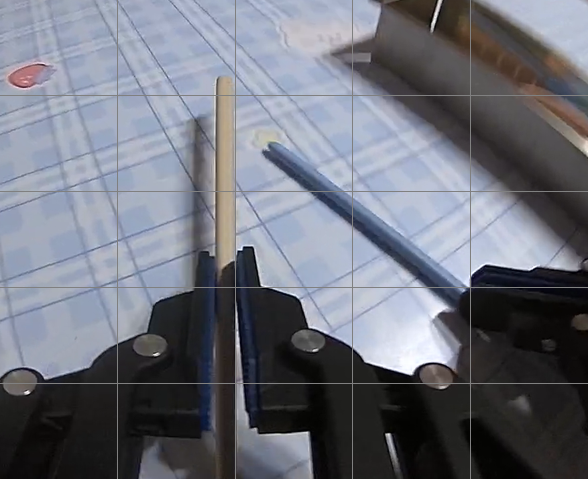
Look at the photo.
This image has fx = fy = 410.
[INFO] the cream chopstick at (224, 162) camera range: 5.9 inches
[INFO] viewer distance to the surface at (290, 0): 10.7 inches
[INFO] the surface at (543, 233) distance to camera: 7.2 inches
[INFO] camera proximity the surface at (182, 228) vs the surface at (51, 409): The surface at (51, 409)
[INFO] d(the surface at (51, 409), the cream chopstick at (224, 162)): 4.2 inches
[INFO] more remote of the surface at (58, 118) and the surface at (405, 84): The surface at (405, 84)
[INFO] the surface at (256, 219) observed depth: 6.4 inches
